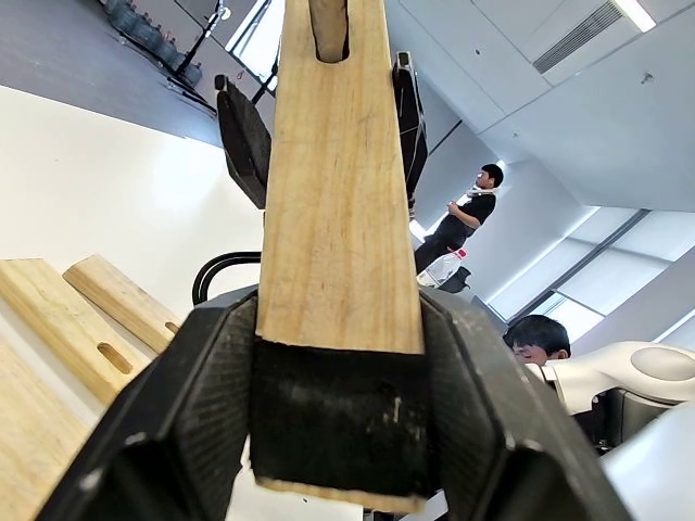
Q: Could you figure out which of the spot at (49, 281) and the spot at (166, 173) is farther away?
1. the spot at (166, 173)
2. the spot at (49, 281)
A: 1
Q: distance camera the spot at (269, 211)
1. 3.8 inches
2. 6.5 inches
A: 1
Q: Length of the straight line joining the spot at (269, 211) and the spot at (49, 281)?
1. 5.8 inches
2. 3.2 inches
3. 10.6 inches
A: 3
